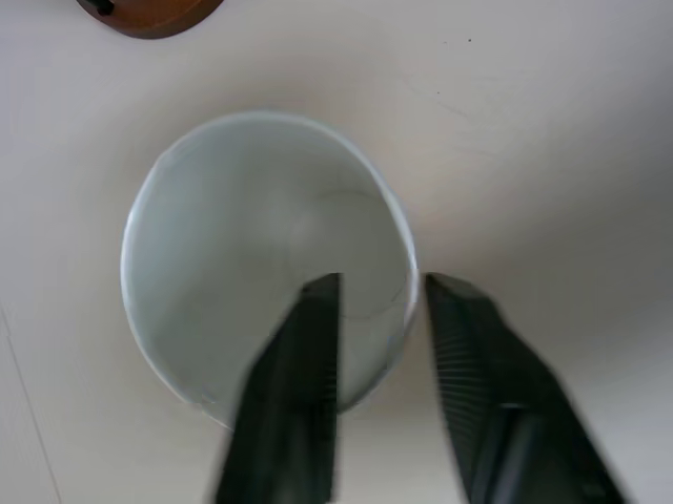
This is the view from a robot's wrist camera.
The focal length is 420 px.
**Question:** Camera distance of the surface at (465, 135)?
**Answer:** 5.5 in

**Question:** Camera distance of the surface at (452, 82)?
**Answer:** 5.6 in

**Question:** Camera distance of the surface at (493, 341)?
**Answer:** 2.7 in

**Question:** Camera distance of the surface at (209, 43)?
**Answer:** 6.9 in

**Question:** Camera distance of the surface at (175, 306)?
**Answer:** 4.2 in

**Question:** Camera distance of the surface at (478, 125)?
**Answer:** 5.5 in

